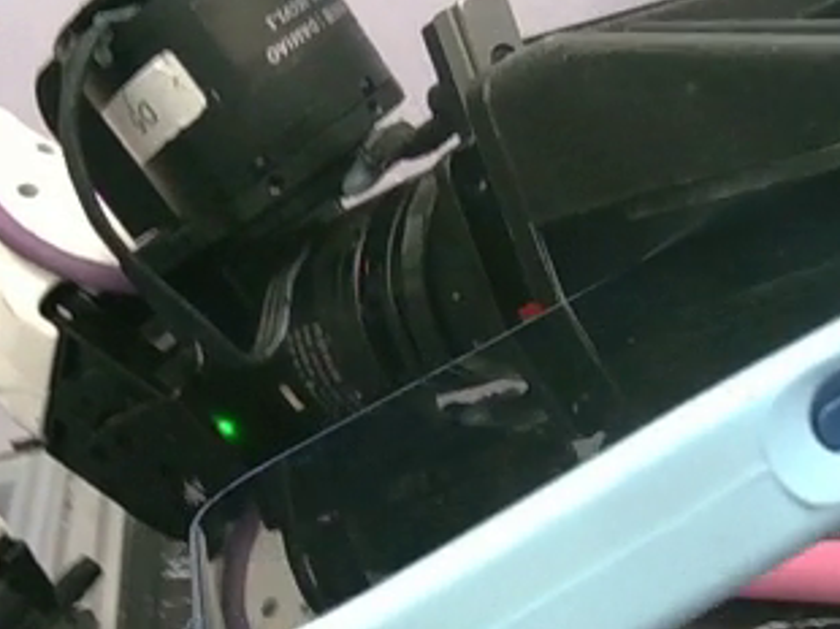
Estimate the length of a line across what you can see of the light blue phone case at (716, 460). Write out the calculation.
True size ≈ 1.1 cm
Edge pixels: (686, 401), (771, 565)
Size in the image = √((771 - 686)² + (565 - 401)²) = 185 px
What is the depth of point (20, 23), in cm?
65.5
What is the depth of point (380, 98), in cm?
20.9
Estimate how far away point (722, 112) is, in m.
0.11
